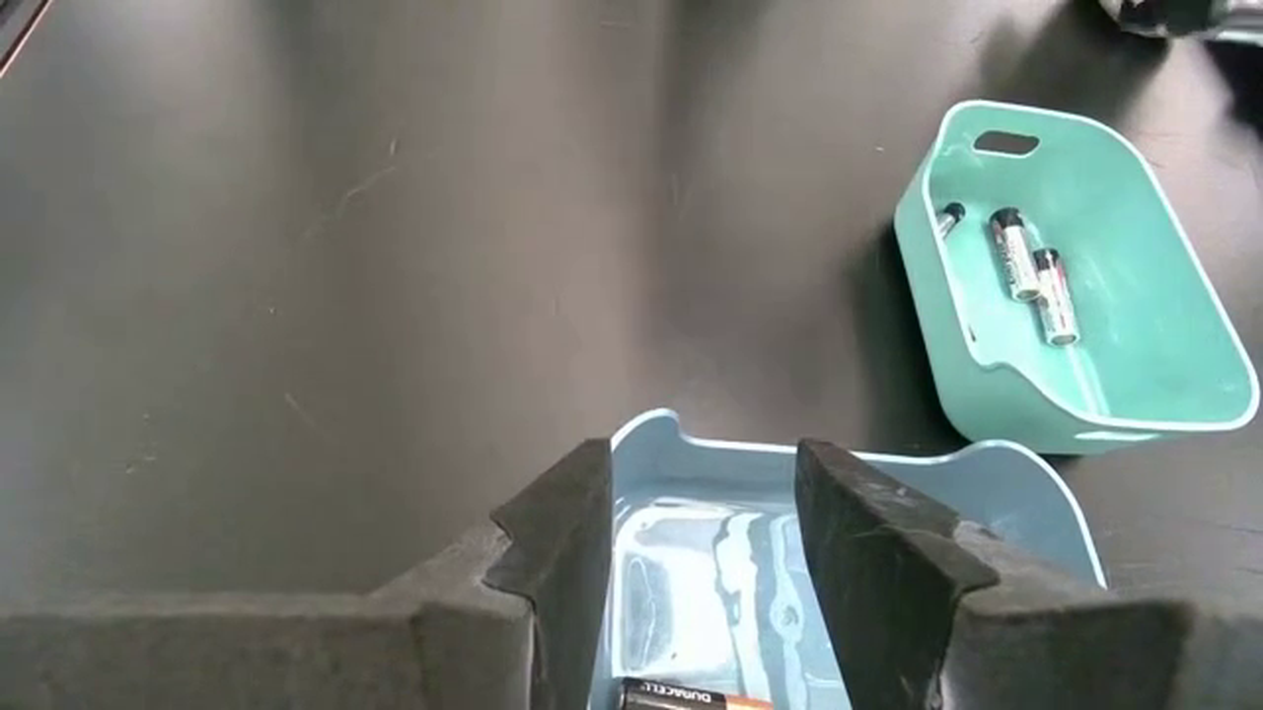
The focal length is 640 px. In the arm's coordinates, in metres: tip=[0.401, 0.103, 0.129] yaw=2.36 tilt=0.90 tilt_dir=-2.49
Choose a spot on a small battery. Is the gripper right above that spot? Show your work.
Small battery: pixel (1007, 219)
Spot straight below the gripper: (603, 596)
Offset right in the image ≈ 0.197 m
Offset up in the image ≈ 0.185 m
Image right, in the arm's axes = (cos(yaw), sin(yaw)) = (cos(2.36), sin(2.36)) = (-0.710, 0.704)
Image up, in the arm's axes = (-sin(yaw), cos(yaw)) = (-0.704, -0.710)
Move = offset right × image right + offset up × image up = 0.197 × (-0.710, 0.704) + 0.185 × (-0.704, -0.710) = (-0.270, 0.007) m
New position = tip + move = (0.401, 0.103) + (-0.270, 0.007) = (0.131, 0.110) m
Distance to move = √((-0.270)² + 0.007²) = 0.270 m
Lined up (within 0.02 m)? 0.270 ≥ 0.02, so no
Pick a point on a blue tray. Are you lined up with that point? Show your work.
Blue tray: pixel (713, 628)
Spot straight below the gripper: (603, 596)
Offset right in the image ≈ 0.036 m
Offset up in the image ≈ -0.009 m
Image right, in the arm's axes = (cos(yaw), sin(yaw)) = (cos(2.36), sin(2.36)) = (-0.710, 0.704)
Image up, in the arm's axes = (-sin(yaw), cos(yaw)) = (-0.704, -0.710)
Move = offset right × image right + offset up × image up = 0.036 × (-0.710, 0.704) + (-0.009) × (-0.704, -0.710) = (-0.019, 0.032) m
New position = tip + move = (0.401, 0.103) + (-0.019, 0.032) = (0.382, 0.135) m
Distance to move = √((-0.019)² + 0.032²) = 0.037 m
Lined up (within 0.02 m)? 0.037 ≥ 0.02, so no
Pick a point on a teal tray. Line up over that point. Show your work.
Teal tray: pixel (1155, 381)
Spot straight below the gripper: (603, 596)
Offset right in the image ≈ 0.227 m
Offset up in the image ≈ 0.088 m
Image right, in the arm's axes = (cos(yaw), sin(yaw)) = (cos(2.36), sin(2.36)) = (-0.710, 0.704)
Image up, in the arm's axes = (-sin(yaw), cos(yaw)) = (-0.704, -0.710)
Move = offset right × image right + offset up × image up = 0.227 × (-0.710, 0.704) + 0.088 × (-0.704, -0.710) = (-0.223, 0.097) m
New position = tip + move = (0.401, 0.103) + (-0.223, 0.097) = (0.178, 0.200) m
Distance to move = √((-0.223)² + 0.097²) = 0.243 m
Lined up already (within 0.02 m)? 0.243 ≥ 0.02, so no
